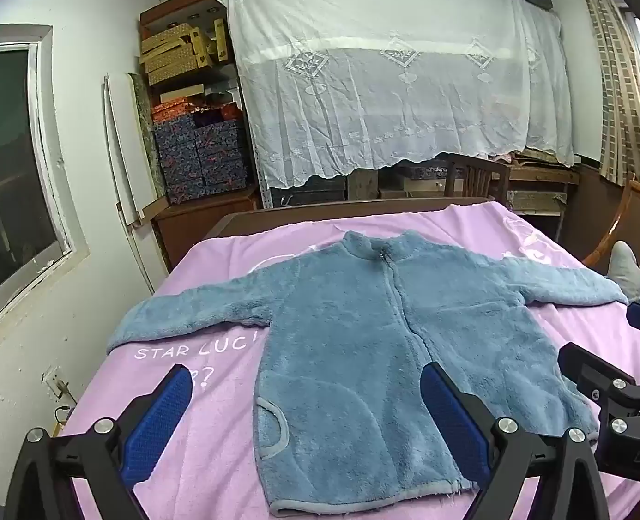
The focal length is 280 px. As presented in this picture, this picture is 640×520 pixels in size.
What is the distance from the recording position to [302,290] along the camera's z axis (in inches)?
15.85

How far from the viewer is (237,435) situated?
0.21 metres

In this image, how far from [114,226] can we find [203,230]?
48.7 centimetres

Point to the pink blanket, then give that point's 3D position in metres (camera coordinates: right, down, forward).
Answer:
(195, 493), at (-0.100, 0.187, 0.154)

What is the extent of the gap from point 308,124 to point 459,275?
40.69 inches

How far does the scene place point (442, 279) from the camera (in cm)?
39.6

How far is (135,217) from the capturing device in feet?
4.00

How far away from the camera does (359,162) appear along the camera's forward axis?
126.1 cm

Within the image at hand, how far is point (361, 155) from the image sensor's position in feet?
4.09

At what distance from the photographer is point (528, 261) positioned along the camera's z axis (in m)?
0.41

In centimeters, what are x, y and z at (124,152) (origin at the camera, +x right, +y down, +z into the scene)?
(-96.3, -56.5, 109.8)

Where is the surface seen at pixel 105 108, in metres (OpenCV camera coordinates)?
(-1.023, -0.775, 0.937)

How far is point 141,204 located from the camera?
1.26 m

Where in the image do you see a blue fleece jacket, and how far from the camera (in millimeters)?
[351, 341], 302 millimeters

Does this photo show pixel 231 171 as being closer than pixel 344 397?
No

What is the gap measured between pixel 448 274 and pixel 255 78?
3.855 ft

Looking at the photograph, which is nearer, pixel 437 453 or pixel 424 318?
pixel 437 453

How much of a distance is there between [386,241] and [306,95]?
950 mm

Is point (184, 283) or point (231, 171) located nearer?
point (184, 283)
